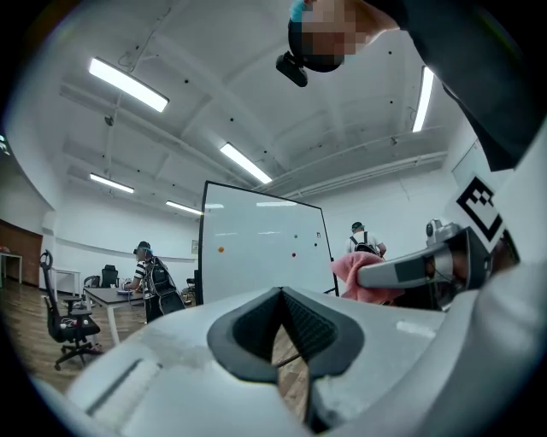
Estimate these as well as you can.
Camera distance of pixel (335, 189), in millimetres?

It's roughly 3138 millimetres from the lens.

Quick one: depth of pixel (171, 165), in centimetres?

I'd say 255.6 centimetres.

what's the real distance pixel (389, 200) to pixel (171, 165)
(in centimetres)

The distance is about 532.5 centimetres.

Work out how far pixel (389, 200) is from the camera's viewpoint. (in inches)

Approximately 94.7 inches.

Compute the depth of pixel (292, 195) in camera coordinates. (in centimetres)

I'd estimate 318.9 centimetres.

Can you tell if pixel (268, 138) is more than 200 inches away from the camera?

no

